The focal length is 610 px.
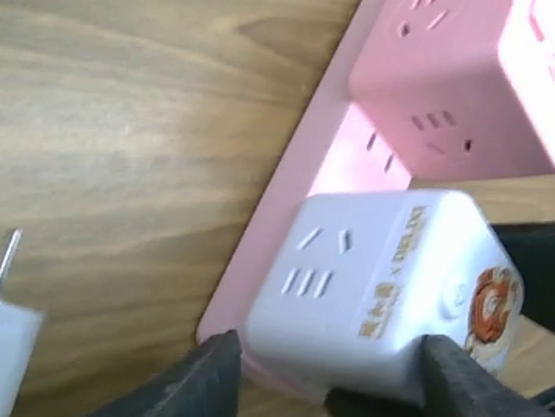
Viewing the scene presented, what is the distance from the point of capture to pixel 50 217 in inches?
7.09

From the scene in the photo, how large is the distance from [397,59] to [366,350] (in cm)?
10.7

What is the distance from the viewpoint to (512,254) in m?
0.18

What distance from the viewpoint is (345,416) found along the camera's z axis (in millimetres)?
162

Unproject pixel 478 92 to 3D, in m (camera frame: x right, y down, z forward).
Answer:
(0.063, -0.036, 0.189)

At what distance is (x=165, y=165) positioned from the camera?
0.20 meters

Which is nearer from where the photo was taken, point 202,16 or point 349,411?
point 349,411

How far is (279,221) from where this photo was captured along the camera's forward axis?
207mm

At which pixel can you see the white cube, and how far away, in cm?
[381,290], 15.6 cm

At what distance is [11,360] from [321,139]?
0.435 ft

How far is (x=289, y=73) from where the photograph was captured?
241 millimetres

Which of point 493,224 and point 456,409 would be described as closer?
point 456,409

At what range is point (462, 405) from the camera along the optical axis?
9.2 cm

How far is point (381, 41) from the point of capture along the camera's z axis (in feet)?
0.73

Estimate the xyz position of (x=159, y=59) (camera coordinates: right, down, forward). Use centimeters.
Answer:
(-3.7, -4.6, 20.6)

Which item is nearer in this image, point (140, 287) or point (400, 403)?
point (400, 403)

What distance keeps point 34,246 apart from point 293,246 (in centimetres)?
7.2

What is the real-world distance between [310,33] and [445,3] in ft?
0.19
